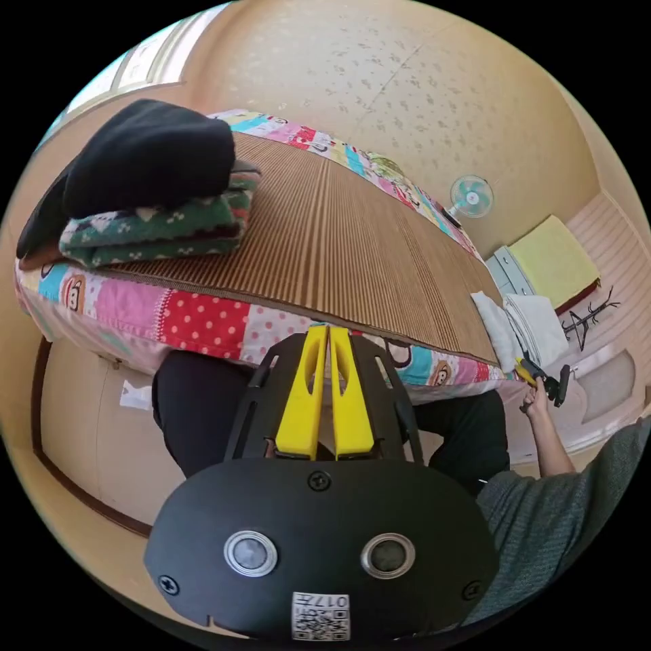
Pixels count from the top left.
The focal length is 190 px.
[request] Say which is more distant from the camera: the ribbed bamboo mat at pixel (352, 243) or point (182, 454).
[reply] The ribbed bamboo mat at pixel (352, 243)
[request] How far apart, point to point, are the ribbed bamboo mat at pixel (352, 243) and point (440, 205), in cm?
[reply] 169.6 centimeters
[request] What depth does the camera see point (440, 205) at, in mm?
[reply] 1367 millimeters
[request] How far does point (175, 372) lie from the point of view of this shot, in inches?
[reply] 7.8 inches
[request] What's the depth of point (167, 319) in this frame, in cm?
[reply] 19.5 centimeters
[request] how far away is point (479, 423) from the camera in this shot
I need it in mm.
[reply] 389 millimeters
